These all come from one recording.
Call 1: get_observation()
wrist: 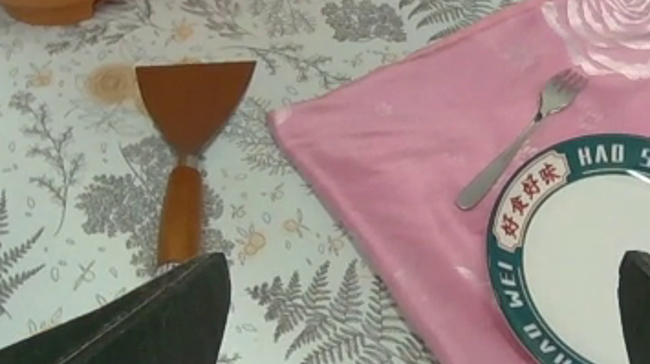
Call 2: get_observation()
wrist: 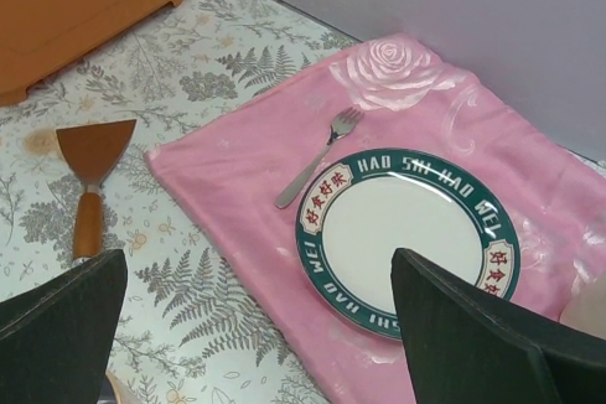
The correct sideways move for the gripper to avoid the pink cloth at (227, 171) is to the right.
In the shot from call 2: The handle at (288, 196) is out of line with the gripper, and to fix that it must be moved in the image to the left.
